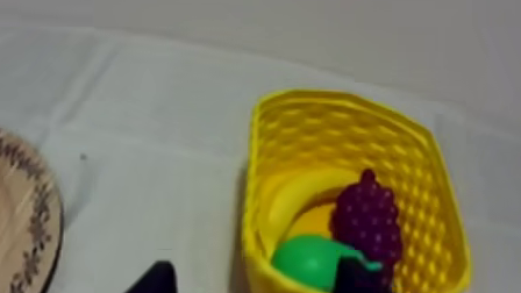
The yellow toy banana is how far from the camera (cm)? About 41.2 centimeters.
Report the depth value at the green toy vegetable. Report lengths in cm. About 33.6 centimeters.
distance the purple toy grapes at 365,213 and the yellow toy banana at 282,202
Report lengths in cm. About 7.6 centimeters.
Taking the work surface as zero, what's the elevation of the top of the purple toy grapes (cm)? About 5.7 centimeters.
